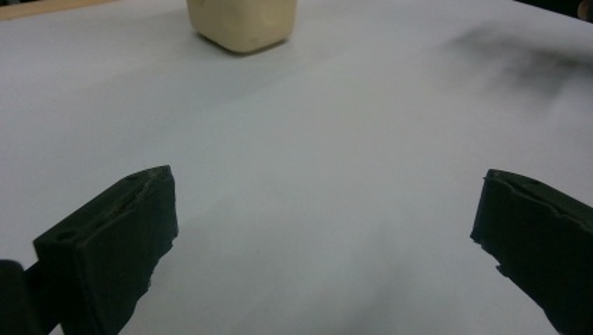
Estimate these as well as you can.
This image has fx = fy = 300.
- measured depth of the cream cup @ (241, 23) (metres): 0.25
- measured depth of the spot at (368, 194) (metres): 0.18
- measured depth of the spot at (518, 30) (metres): 0.40
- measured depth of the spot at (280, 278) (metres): 0.14
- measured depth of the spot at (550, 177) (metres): 0.21
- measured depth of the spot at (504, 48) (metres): 0.35
